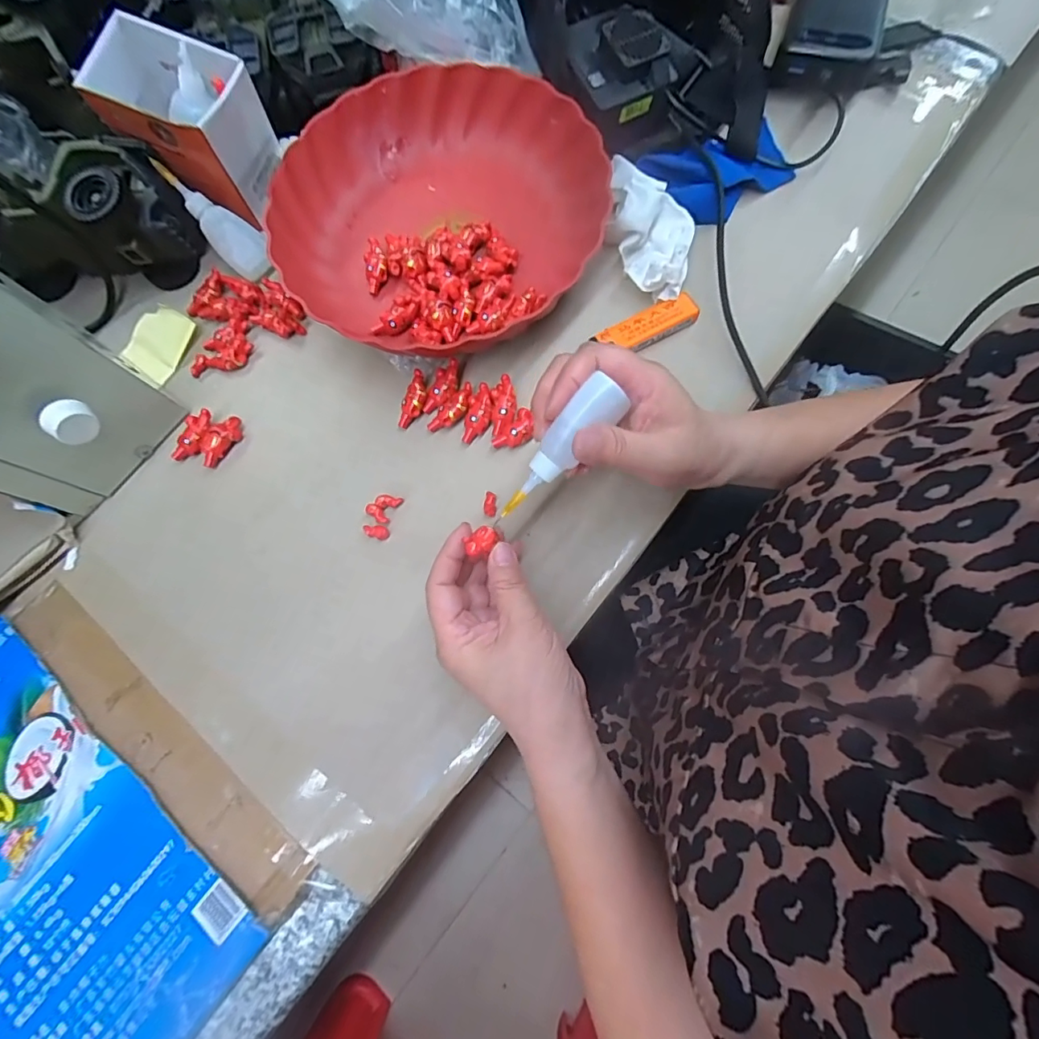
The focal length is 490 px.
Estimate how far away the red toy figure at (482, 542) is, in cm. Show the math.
Endpoints: (465, 554), (497, 530)
True size: about 2.3 cm
Apparent size = sqrt((497 - 465)^2 + (554 - 530)^2) = 40 px
Depth = focal length * true size / apparent size = 490 * 2.3 / 40 = 28.2 cm
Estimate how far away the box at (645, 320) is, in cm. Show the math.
Endpoints: (592, 340), (687, 293)
True size: about 7.9 cm
Apparent size = sqrt((687 - 592)^2 + (340 - 293)^2) = 106 px
Depth = focal length * true size / apparent size = 490 * 7.9 / 106 = 36.5 cm
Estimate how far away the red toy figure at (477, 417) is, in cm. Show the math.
Endpoints: (480, 382), (472, 441)
True size: about 4.2 cm
Apparent size = sqrt((480 - 472)^2 + (441 - 382)^2) = 60 px
Depth = focal length * true size / apparent size = 490 * 4.2 / 60 = 34.3 cm
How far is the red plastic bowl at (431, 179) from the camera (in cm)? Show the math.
Endpoints: (266, 207), (611, 207)
True size: about 27.1 cm
Apparent size = 611 - 266 = 345 px
Depth = focal length * true size / apparent size = 490 * 27.1 / 345 = 38.5 cm
